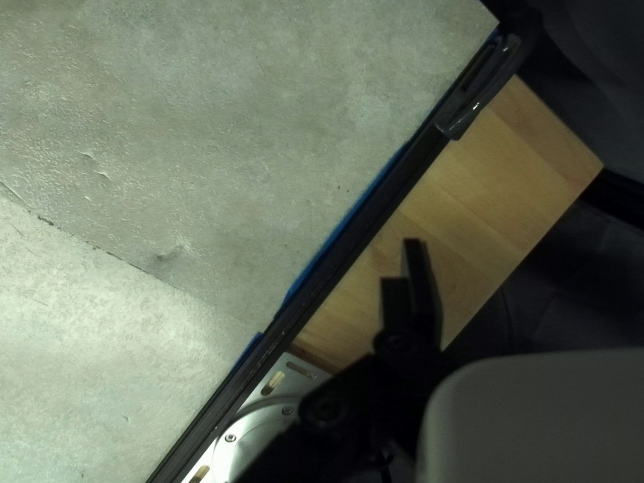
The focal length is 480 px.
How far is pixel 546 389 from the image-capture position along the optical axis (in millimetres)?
72

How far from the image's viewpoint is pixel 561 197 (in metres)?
0.397

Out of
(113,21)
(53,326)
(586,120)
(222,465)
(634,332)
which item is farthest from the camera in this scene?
(634,332)

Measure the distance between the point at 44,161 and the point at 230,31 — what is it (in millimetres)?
152

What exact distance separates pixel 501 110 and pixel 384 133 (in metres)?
0.096

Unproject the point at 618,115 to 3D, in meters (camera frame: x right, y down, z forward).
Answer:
(0.212, -0.090, 0.324)

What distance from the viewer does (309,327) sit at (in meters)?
0.414

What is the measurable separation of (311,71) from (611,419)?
1.014ft

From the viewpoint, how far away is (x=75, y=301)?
0.377 meters

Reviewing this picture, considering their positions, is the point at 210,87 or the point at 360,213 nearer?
the point at 210,87

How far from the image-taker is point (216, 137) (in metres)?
0.344

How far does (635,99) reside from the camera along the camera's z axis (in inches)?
11.76

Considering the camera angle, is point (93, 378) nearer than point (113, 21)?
No

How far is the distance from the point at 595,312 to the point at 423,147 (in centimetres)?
100.9

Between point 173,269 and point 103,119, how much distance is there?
4.59 inches

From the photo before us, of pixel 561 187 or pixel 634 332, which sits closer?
pixel 561 187

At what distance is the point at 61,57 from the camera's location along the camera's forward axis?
0.315m

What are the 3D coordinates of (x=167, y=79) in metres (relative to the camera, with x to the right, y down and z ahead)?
(-0.101, -0.108, 0.327)

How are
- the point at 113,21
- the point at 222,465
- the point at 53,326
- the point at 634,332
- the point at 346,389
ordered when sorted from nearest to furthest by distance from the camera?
the point at 346,389 < the point at 113,21 < the point at 53,326 < the point at 222,465 < the point at 634,332

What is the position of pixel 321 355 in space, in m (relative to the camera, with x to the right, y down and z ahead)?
(0.000, 0.101, 0.425)

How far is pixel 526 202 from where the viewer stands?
39.5 cm

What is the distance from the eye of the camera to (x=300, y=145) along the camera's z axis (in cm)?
35.3

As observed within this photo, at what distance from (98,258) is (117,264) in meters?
0.013
